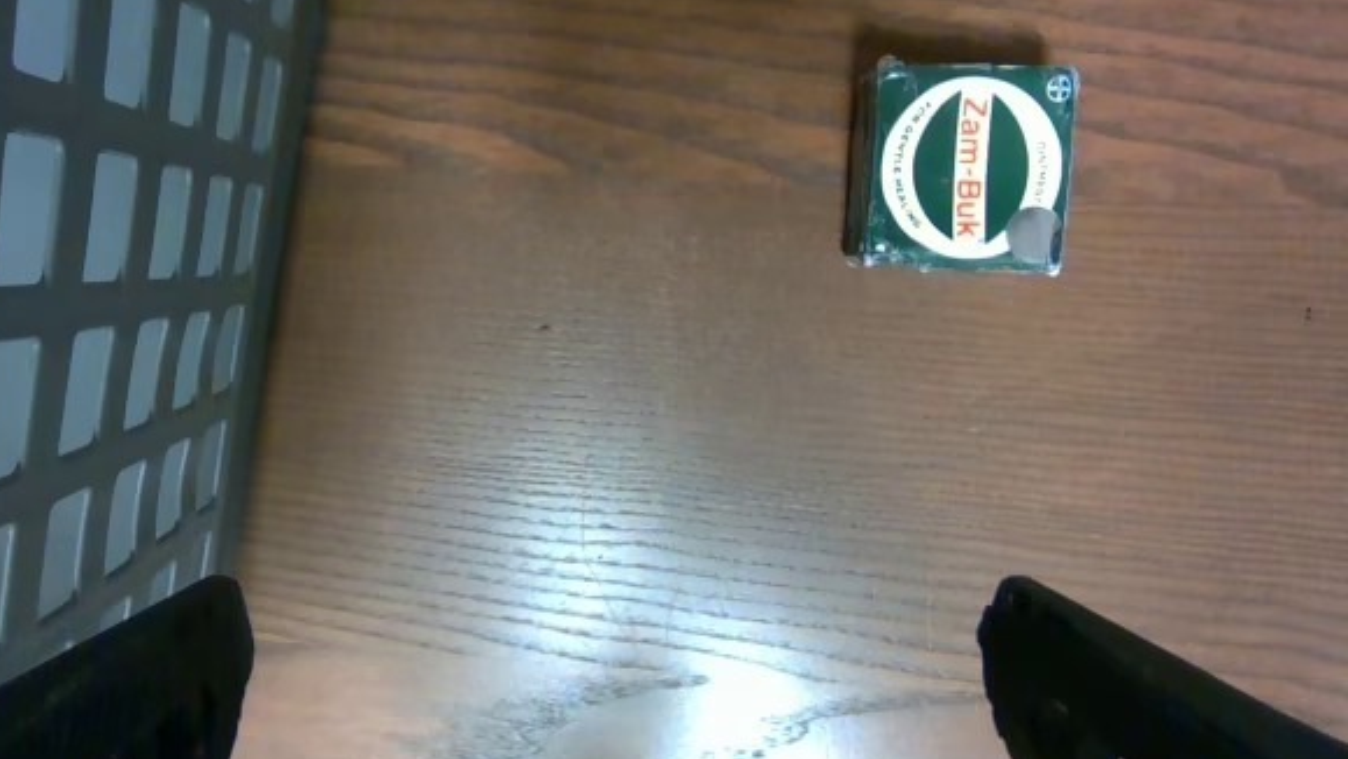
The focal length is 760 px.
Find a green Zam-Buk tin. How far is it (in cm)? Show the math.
Pixel: (962, 143)
Opposite edges: (957, 268), (966, 65)
Size in pixels = √((966 - 957)² + (268 - 65)²) = 203 px
Actual size ≈ 6.2 cm
Depth = focal length · actual size / size in pixels = 760 · 6.2 / 203 = 23.2 cm
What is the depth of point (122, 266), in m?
0.174
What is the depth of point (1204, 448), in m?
0.260
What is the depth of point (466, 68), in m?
0.263
